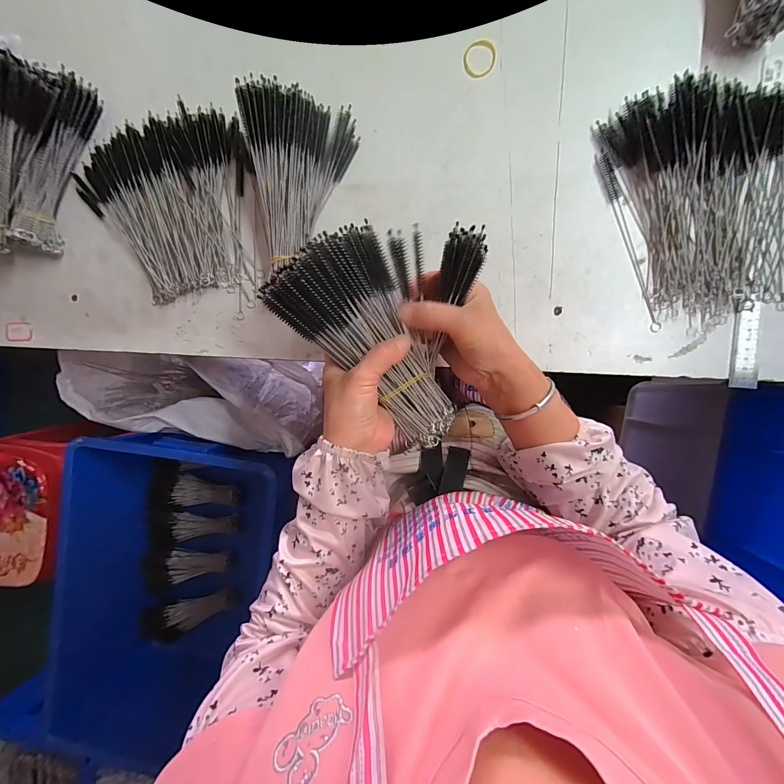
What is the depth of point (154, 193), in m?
0.40
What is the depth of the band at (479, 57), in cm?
38.2
